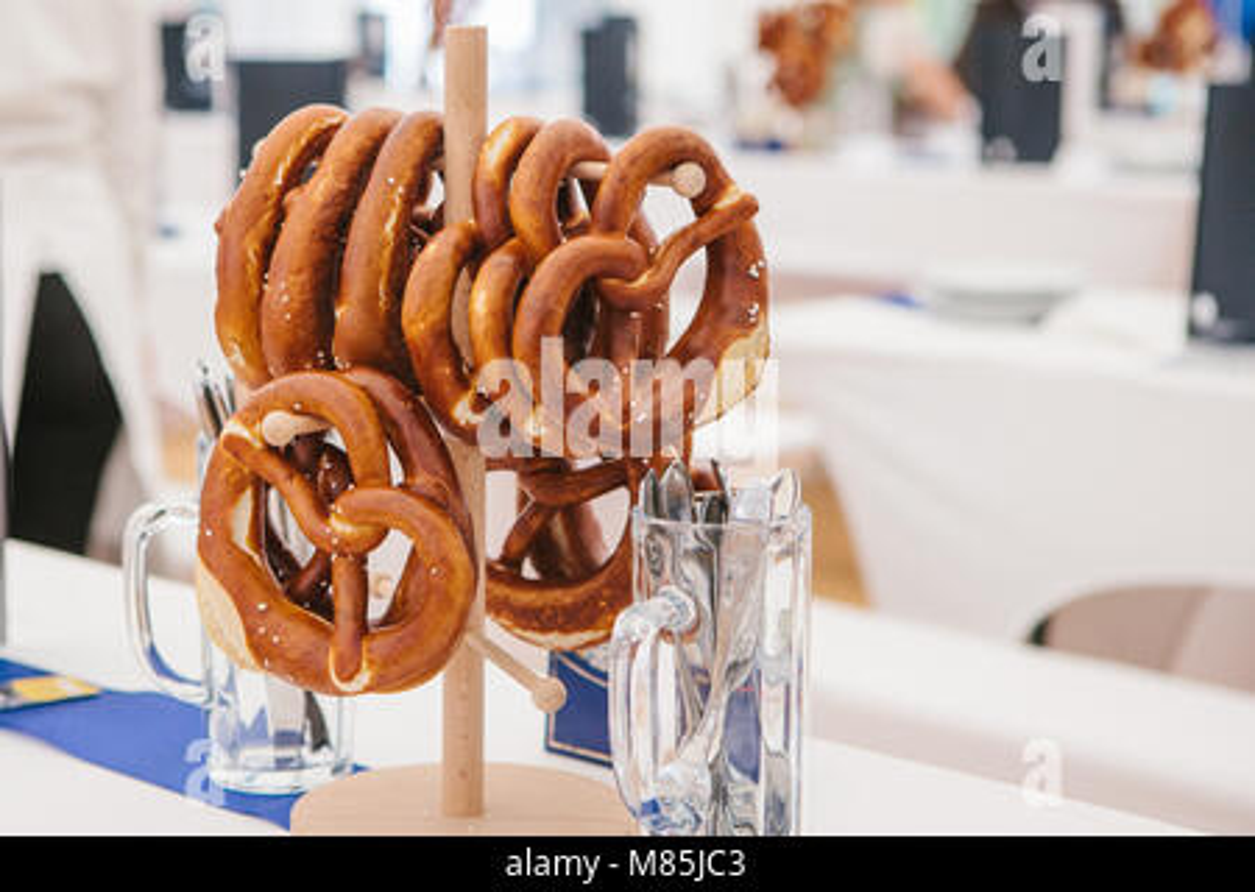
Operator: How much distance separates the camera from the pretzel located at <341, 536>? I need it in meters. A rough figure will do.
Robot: 1.4
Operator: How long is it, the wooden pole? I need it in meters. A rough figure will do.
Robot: 0.4
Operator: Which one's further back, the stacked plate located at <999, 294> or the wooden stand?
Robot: stacked plate
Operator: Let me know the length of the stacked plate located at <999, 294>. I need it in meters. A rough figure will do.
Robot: 0.2
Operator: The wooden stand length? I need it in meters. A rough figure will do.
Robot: 0.4
